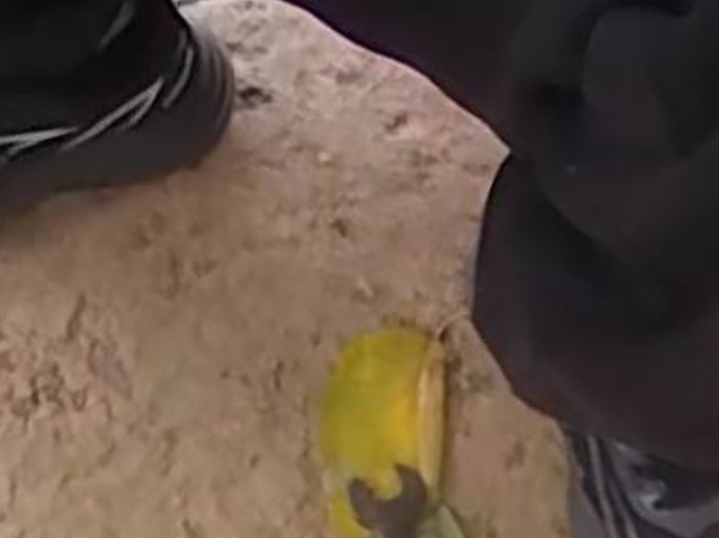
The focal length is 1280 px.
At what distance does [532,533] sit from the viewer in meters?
0.576

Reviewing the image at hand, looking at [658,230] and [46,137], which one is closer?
[658,230]

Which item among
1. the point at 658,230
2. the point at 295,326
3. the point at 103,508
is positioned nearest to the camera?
the point at 658,230

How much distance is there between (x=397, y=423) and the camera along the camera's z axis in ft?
1.990

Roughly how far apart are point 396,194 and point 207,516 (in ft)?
0.681

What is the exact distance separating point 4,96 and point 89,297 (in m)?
0.106

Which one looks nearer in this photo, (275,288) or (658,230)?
(658,230)

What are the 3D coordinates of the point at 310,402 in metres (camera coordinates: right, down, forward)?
(-0.023, 0.064, 0.613)

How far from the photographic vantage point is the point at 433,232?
2.224 feet

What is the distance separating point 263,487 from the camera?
0.587m

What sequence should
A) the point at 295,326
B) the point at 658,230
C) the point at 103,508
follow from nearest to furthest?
the point at 658,230 < the point at 103,508 < the point at 295,326

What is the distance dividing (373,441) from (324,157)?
0.562ft

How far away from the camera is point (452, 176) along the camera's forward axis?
69.8 centimetres

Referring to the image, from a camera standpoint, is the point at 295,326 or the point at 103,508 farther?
the point at 295,326

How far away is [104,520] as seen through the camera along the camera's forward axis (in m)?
0.570

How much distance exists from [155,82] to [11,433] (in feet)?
0.598

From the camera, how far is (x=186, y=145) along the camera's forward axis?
68.4 centimetres

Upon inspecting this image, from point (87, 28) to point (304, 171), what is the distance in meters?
0.160

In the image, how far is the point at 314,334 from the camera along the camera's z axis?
635mm

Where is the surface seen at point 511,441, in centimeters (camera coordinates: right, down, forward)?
(7.2, 8.2, 60.2)

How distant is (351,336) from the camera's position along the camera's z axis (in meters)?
0.639

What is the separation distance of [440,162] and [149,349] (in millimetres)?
192

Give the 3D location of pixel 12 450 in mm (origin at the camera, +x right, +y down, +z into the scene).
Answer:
(-159, 84, 592)
